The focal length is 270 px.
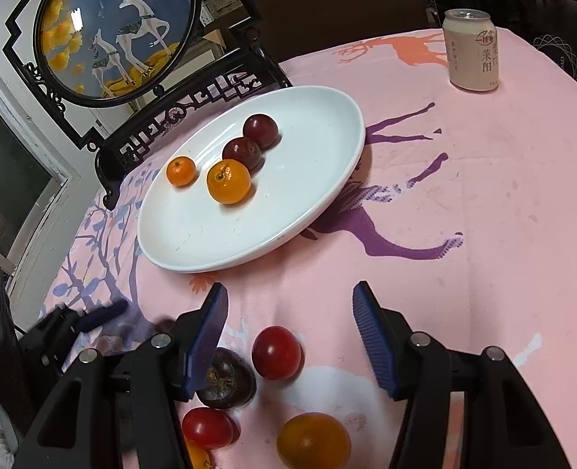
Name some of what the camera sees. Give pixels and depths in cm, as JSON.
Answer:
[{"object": "amber fruit", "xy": [312, 444], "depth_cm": 9.8}, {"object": "red plum", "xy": [276, 352], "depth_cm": 14.1}]

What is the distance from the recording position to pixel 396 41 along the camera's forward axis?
35.0 centimetres

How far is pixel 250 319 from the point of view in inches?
7.28

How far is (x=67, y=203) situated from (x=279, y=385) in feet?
4.498

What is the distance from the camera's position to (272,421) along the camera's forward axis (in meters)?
0.137

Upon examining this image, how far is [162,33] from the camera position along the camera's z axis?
11.54 inches

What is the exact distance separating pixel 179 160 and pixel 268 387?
26.8 centimetres

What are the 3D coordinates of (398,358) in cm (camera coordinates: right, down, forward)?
(3.4, 3.9, 7.2)

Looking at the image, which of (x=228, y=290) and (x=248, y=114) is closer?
(x=228, y=290)

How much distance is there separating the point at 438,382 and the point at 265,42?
1184 mm

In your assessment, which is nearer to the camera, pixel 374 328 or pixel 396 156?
pixel 374 328

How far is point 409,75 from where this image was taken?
0.907ft

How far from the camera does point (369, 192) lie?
0.204 metres

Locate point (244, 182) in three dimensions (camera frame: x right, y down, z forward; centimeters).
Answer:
(-3.9, -4.5, 23.2)

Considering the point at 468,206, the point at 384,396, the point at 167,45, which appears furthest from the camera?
the point at 167,45

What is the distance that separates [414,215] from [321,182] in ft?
0.274

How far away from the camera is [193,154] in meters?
0.334

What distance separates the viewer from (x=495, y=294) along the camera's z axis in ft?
0.397
